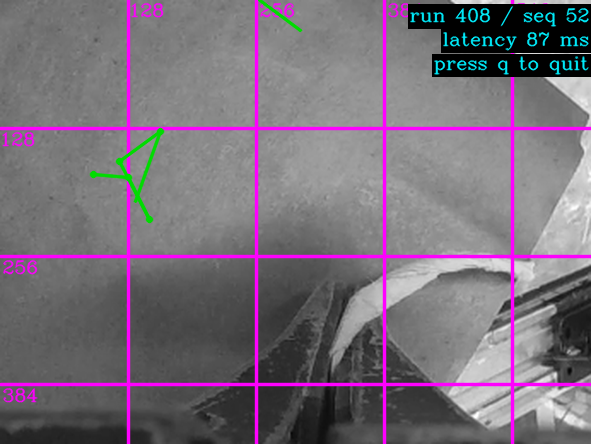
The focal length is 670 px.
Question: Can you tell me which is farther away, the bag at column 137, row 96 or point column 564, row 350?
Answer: point column 564, row 350

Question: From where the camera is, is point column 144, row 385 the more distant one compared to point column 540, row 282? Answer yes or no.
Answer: no

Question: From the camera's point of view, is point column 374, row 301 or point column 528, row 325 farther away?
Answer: point column 528, row 325

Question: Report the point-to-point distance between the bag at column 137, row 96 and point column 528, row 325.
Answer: approx. 0.469 metres

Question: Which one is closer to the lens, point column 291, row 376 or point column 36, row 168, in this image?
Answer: point column 291, row 376

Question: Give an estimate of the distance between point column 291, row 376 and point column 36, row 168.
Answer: approx. 0.094 metres

